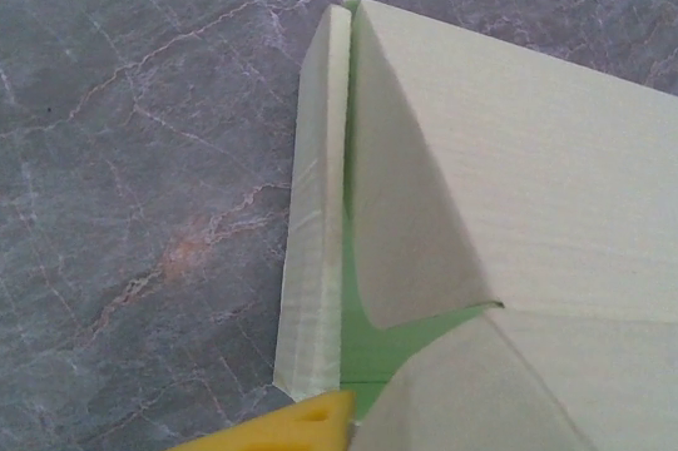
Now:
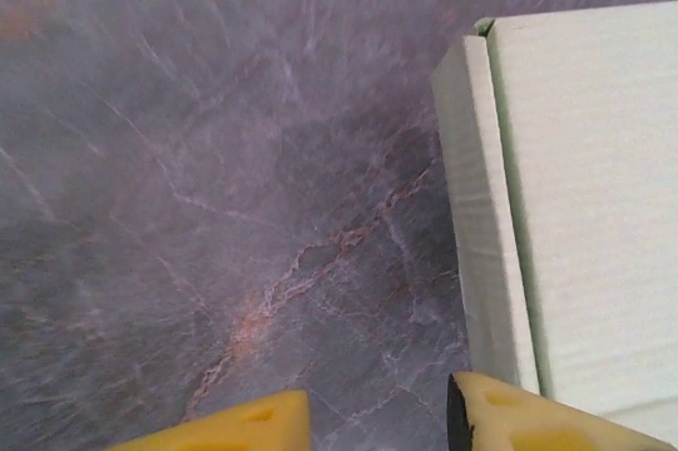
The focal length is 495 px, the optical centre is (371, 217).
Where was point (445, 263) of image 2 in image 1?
hidden
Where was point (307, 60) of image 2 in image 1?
[297, 13]
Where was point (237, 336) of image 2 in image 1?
[171, 254]
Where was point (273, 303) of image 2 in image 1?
[218, 232]
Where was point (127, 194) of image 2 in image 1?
[89, 97]
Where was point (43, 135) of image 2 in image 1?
[24, 33]
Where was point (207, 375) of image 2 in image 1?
[131, 285]
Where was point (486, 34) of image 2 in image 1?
moved
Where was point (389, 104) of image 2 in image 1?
hidden
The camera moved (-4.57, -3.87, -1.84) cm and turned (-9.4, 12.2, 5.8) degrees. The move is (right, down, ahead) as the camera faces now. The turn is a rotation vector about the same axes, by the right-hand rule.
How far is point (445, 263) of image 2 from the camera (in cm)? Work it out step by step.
In image 1: hidden, so can't triangulate
Depth ≈ 19.1 cm
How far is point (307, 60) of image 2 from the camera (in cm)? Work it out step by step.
In image 1: (297, 13)
Lens distortion: small
With the camera's turn undone = (297, 13) rotated by (9.4, -12.2, -5.8) degrees = (143, -92)
Disparity in x = 143 - 307 = -164 px
Pixels from centre = 143 - 371 = -228 px
Depth = (focal length * move right - pixels from centre * move ahead) / disparity = (495 * (-4.57) - (-228) * (-1.84)) / (-164) = (-2262.15 - 419.52) / (-164) = -2681.67 / (-164) = 16.4 cm
